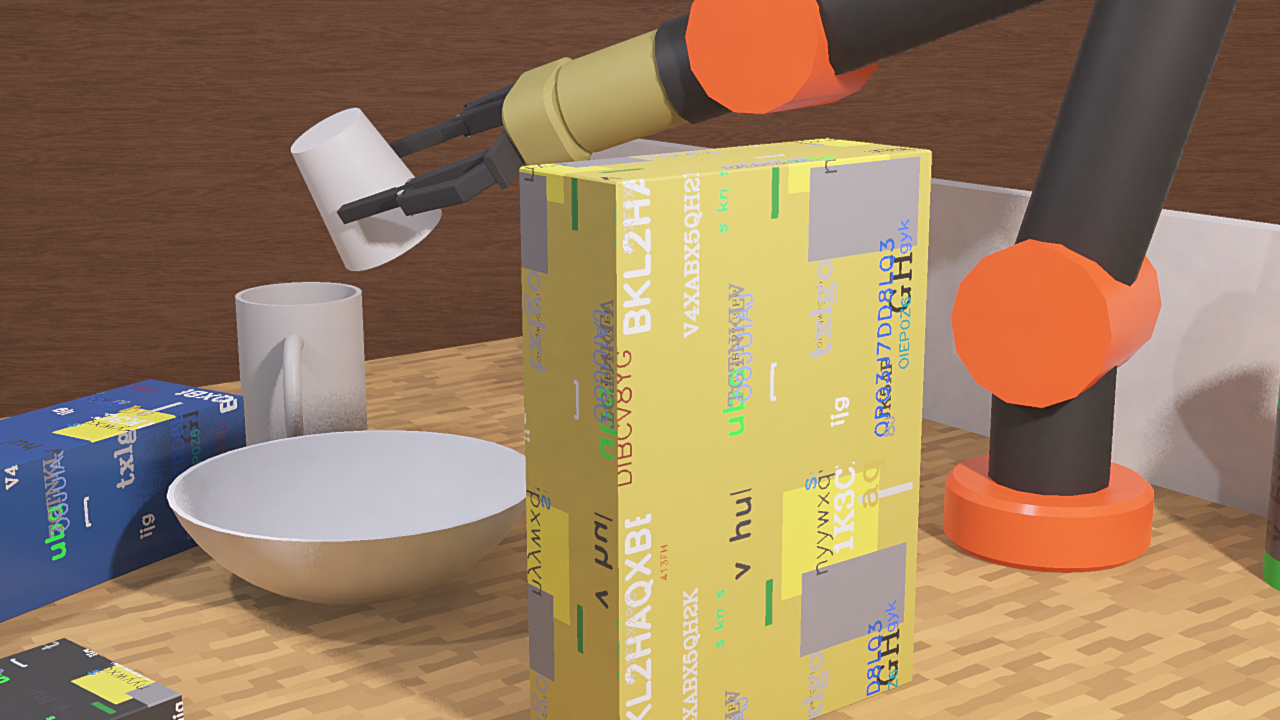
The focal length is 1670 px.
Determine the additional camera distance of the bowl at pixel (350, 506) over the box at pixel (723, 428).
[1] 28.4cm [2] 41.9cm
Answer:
[1] 28.4cm
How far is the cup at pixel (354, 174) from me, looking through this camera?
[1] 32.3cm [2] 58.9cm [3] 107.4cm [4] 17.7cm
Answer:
[3] 107.4cm
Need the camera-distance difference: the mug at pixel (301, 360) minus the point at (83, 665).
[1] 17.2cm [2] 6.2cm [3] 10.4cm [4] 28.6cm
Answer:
[4] 28.6cm
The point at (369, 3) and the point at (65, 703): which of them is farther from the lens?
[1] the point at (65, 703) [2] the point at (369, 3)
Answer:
[2] the point at (369, 3)
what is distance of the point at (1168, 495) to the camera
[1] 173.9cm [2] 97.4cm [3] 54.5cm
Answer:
[2] 97.4cm
